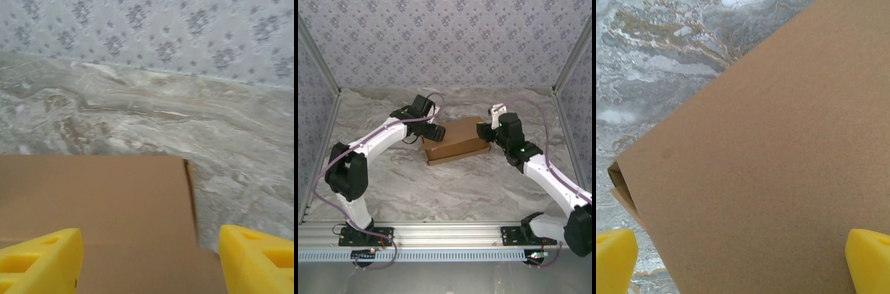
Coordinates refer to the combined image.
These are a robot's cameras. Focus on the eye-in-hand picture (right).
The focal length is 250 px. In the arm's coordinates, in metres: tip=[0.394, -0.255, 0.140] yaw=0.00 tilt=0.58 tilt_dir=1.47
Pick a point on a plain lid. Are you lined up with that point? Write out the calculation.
Plain lid: pixel (785, 156)
Spot straight below the gripper: (737, 227)
Error right in the picture ≈ 0.027 m
Error up in the picture ≈ 0.037 m
Picture right, in the arm's axes = (cos(yaw), sin(yaw)) = (cos(0.00), sin(0.00)) = (1.000, 0.000)
Picture up, in the arm's axes = (-sin(yaw), cos(yaw)) = (0.000, 1.000)
Move = error right * picture right + error up * picture up = 0.027 * (1.000, 0.000) + 0.037 * (0.000, 1.000) = (0.027, 0.037) m
Target = tip + move = (0.394, -0.255) + (0.027, 0.037) = (0.421, -0.218) m
Distance to move = sqrt(0.027^2 + 0.037^2) = 0.046 m
Lined up (within 0.02 m)? 0.046 >= 0.02, so no
